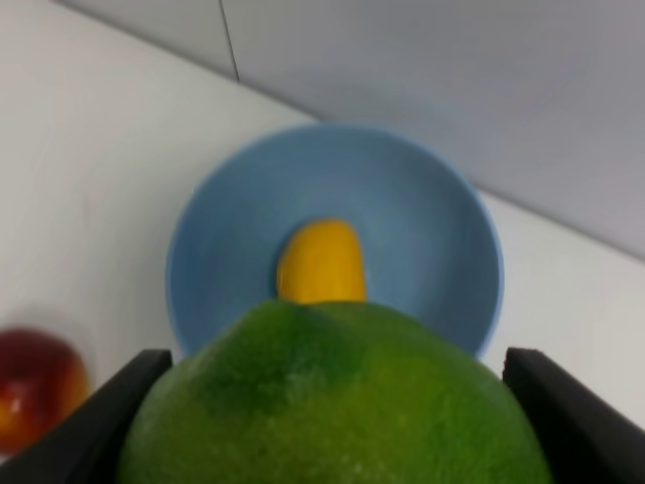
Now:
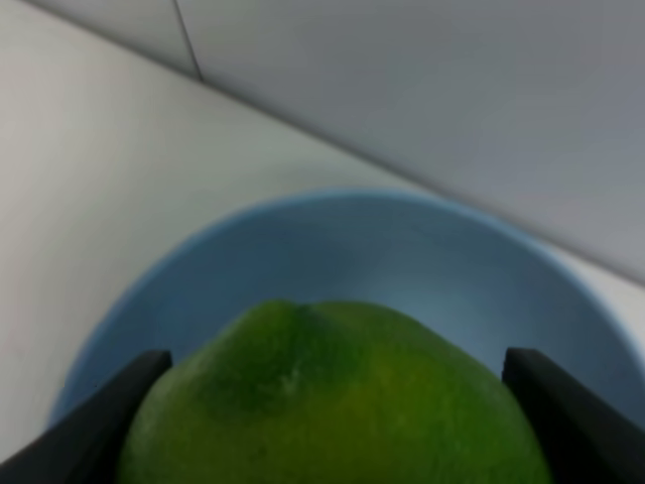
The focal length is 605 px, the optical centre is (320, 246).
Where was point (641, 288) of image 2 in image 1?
[516, 210]
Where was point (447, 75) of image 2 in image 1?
[388, 75]
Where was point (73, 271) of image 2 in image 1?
[170, 200]
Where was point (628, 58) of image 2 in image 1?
[466, 58]
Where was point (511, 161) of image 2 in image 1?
[429, 127]
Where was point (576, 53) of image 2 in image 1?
[444, 58]
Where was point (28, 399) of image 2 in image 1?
[146, 269]
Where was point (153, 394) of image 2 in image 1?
on the gripper
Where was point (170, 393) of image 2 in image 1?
on the gripper
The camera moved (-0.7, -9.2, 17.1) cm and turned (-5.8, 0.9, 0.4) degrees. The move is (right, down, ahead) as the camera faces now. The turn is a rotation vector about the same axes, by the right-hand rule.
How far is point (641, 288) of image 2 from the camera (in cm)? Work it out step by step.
Same point in image 1: (516, 210)
Lens distortion: small
Without the rotation = (516, 210) rotated by (5.8, -0.9, -0.4) degrees = (507, 147)
Disparity in y = 147 - 288 = -141 px
Pixels from centre = 147 - 246 = -99 px
Depth = (focal length × move down - pixels from centre × move ahead) / disparity = (605 × (-9.2) - (-99) × 17.1) / (-141) = (-5566 - (-1692.9)) / (-141) = -3873.1 / (-141) = 27.5 cm
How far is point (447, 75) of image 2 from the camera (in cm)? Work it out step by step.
Same point in image 1: (388, 75)
Lens distortion: small
Without the rotation = (388, 75) rotated by (5.8, -0.9, -0.4) degrees = (379, 7)
Disparity in x = 379 - 447 = -68 px
Pixels from centre = 379 - 320 = 59 px
Depth = (focal length × move right - pixels from centre × move ahead) / disparity = (605 × (-0.7) - 59 × 17.1) / (-68) = (-423.5 - 1008.9) / (-68) = -1432.4 / (-68) = 21.1 cm
